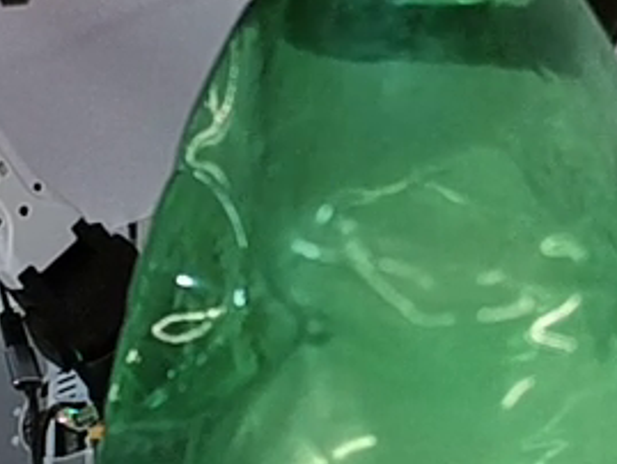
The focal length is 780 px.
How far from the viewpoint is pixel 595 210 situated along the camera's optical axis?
0.058 m

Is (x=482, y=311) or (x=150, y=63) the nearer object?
(x=482, y=311)

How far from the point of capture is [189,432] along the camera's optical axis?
6.0 cm

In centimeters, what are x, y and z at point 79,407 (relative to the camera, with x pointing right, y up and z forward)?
(-18.1, -13.5, 58.6)

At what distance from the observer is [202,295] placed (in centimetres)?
6.4

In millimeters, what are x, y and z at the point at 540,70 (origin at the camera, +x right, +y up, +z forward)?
(19, 13, 60)

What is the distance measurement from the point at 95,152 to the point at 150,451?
688mm

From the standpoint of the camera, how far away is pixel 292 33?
0.066 meters

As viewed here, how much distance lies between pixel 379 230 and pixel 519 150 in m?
0.013

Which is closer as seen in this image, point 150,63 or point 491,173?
point 491,173

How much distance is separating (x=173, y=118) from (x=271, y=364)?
2.231ft

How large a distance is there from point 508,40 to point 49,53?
65.5 cm

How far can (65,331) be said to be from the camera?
0.488 meters

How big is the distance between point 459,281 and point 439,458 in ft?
0.042

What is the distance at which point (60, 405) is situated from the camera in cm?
58.9

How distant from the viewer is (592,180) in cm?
5.9

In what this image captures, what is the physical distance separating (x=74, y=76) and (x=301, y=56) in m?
0.654

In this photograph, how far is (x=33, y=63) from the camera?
2.148 feet

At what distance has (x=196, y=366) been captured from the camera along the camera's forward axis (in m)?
0.062

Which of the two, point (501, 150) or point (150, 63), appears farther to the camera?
point (150, 63)

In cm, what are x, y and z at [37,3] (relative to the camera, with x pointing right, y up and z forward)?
(-23.3, 19.2, 62.4)
